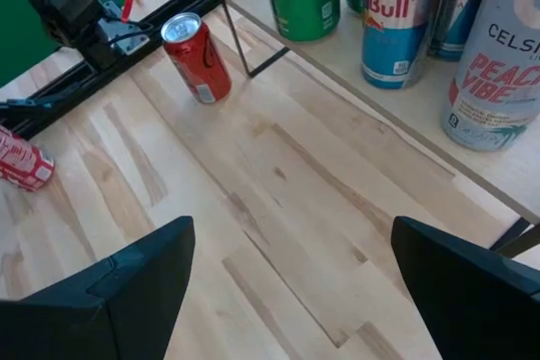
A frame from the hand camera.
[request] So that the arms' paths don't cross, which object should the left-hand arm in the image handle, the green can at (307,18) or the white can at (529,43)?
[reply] The green can
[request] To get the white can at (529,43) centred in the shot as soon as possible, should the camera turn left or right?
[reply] Right
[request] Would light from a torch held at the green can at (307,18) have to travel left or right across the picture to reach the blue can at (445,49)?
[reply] Right
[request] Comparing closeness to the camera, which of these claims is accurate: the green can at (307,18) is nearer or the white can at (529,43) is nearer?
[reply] The white can is nearer
